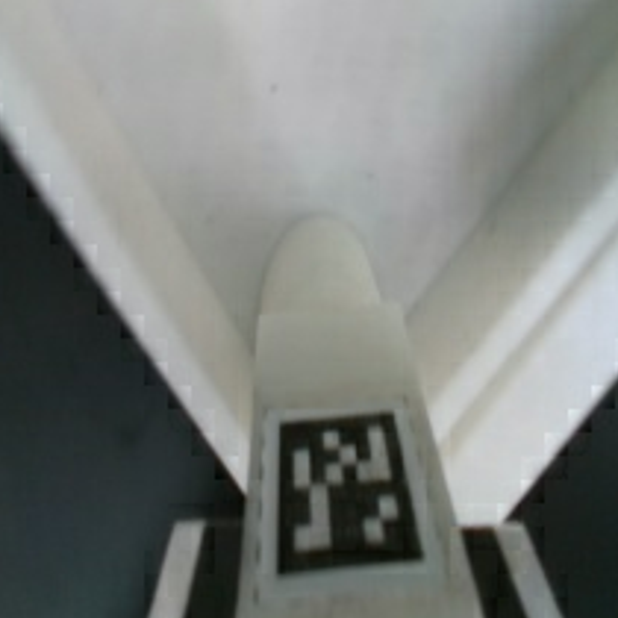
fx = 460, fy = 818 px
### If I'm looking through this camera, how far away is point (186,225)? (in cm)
12.3 cm.

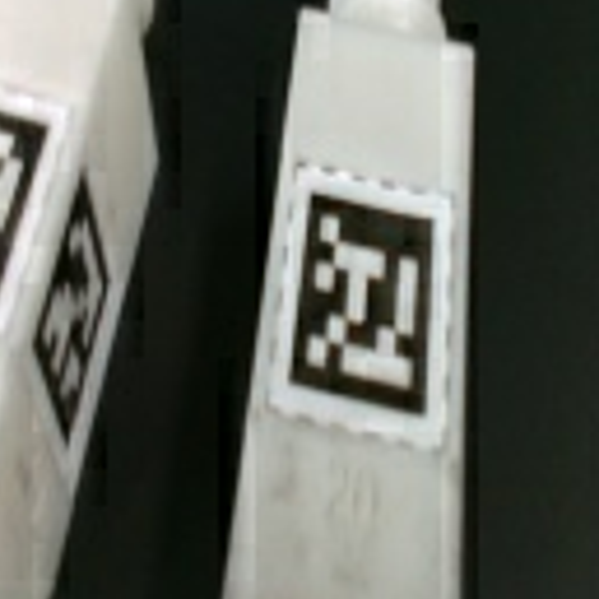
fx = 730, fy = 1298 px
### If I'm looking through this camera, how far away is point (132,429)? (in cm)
13.3 cm.

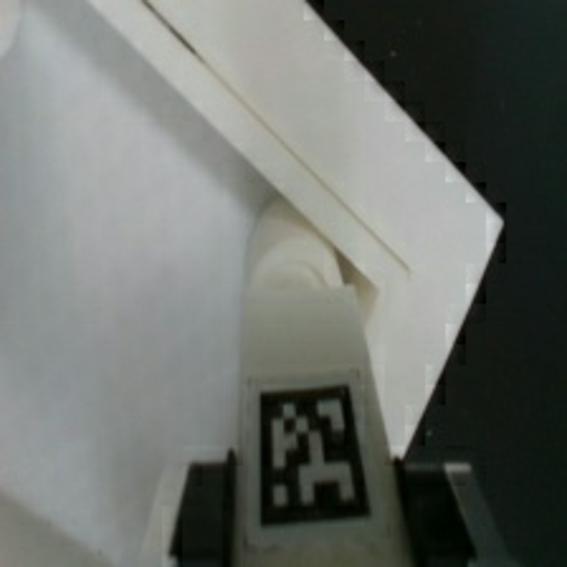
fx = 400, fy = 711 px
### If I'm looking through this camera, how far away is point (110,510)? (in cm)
16.8 cm.

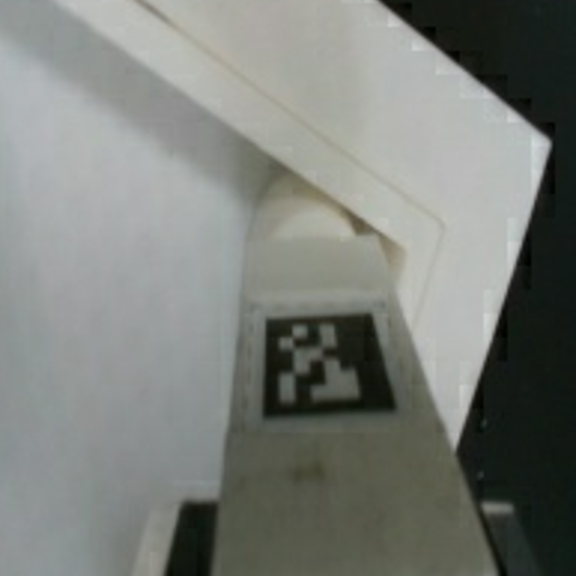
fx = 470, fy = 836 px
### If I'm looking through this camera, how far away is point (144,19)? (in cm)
10.5 cm.

